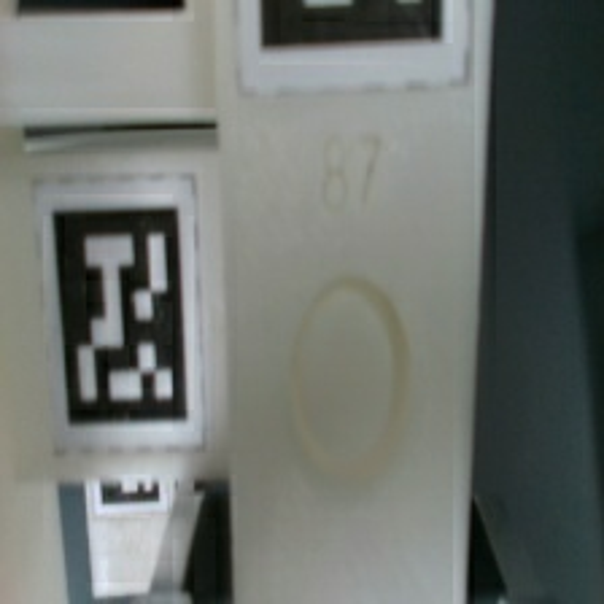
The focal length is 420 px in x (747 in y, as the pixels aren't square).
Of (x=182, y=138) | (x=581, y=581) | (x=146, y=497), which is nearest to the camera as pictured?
(x=182, y=138)

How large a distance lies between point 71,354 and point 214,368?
2.3 centimetres

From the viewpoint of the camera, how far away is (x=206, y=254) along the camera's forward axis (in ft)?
0.226

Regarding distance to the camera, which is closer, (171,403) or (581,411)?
(171,403)

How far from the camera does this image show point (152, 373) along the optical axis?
72 mm

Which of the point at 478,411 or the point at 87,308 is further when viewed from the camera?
the point at 478,411

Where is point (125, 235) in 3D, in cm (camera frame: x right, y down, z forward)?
(-2.9, -0.6, 6.9)

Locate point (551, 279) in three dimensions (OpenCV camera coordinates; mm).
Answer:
(95, -4, 166)

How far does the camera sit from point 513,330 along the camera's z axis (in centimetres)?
16.9

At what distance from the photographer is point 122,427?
73mm

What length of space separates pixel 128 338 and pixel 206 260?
1.5cm

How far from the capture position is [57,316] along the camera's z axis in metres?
0.070

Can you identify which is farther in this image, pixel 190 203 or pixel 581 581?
pixel 581 581

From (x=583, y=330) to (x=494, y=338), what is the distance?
3.4cm

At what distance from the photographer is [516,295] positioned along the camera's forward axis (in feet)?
0.548

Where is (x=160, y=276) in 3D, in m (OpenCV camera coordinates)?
(-0.024, -0.002, 0.069)

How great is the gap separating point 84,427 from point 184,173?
0.030 m

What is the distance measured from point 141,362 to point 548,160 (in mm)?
152

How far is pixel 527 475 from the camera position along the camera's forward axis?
0.577ft

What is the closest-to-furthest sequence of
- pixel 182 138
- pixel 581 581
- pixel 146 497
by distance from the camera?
pixel 182 138 < pixel 146 497 < pixel 581 581

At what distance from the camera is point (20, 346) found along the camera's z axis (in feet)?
0.231

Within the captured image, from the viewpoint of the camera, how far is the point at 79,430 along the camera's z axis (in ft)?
0.237

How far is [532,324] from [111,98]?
0.523 ft
